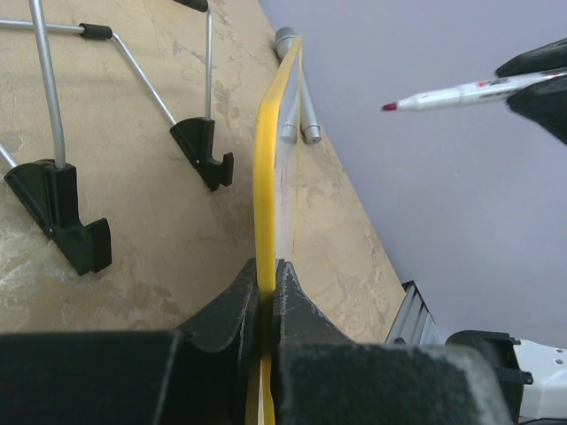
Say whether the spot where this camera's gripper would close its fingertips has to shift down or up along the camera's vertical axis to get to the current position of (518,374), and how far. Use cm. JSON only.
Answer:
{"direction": "down", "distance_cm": 11.3}

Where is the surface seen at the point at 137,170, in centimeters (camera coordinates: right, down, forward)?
(-12.2, -3.6, 27.6)

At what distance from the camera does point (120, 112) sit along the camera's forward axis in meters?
0.286

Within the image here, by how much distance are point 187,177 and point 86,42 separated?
138 mm

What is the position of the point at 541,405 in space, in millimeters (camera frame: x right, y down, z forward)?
(241, 182, 326)

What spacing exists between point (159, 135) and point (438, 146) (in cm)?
49.7

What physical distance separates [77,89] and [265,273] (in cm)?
24.6

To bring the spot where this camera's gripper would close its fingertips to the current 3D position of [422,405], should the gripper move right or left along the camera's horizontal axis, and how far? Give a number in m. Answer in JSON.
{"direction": "right", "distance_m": 0.020}

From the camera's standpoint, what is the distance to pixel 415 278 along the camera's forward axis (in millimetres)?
683

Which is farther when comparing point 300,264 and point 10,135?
point 300,264

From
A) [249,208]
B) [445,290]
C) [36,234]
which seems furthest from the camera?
[445,290]

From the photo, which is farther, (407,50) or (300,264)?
(407,50)

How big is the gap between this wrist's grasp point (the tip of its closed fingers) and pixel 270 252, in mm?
47

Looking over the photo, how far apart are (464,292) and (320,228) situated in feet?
1.157

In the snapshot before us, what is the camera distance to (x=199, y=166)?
1.072 feet

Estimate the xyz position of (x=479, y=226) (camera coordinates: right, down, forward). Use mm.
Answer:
(341, 19, 613)

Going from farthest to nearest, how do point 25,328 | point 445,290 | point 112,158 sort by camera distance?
point 445,290 → point 112,158 → point 25,328

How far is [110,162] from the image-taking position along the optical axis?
0.849 feet

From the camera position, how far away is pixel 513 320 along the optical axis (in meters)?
0.617

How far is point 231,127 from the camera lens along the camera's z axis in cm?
41.1

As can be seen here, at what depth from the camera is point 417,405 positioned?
3.0 centimetres

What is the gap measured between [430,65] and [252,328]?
2.098 feet

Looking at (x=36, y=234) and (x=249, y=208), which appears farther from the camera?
(x=249, y=208)

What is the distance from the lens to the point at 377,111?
25.77 inches

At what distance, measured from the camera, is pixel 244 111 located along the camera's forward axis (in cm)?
45.3

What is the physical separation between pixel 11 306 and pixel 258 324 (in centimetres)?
15.3

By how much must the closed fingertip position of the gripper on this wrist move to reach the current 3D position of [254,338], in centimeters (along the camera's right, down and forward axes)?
(-0.1, 1.0, -5.2)
